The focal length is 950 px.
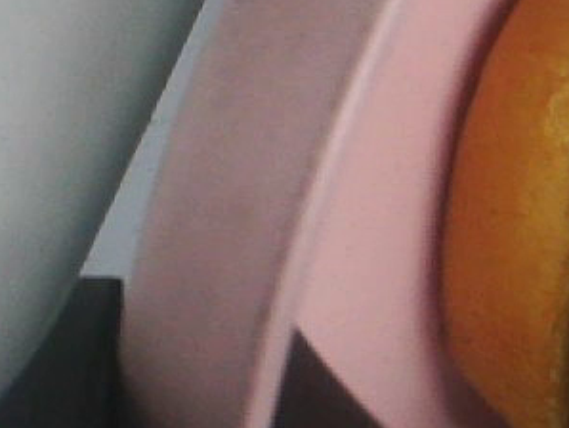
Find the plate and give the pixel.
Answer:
(352, 159)

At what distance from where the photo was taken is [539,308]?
0.15 m

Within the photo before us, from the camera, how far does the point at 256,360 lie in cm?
8.0

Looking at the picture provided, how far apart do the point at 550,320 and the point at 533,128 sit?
0.03 m

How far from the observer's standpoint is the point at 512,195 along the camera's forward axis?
151mm

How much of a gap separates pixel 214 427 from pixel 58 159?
0.488ft

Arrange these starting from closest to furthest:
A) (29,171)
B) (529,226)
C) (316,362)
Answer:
(316,362), (529,226), (29,171)

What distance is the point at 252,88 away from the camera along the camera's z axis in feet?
0.27

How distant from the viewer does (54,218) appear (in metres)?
0.23

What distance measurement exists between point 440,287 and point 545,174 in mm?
27

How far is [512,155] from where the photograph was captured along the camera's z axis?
0.15 m

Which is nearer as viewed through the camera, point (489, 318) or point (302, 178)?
point (302, 178)

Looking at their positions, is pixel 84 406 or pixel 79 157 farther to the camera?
pixel 79 157

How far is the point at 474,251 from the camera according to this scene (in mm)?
156

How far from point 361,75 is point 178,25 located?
0.17 meters

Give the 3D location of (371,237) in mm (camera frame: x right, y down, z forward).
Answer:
(13, 3, 145)

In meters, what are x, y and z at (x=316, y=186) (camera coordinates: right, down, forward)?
(0.002, -0.002, 0.076)

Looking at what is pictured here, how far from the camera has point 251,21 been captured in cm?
8.7
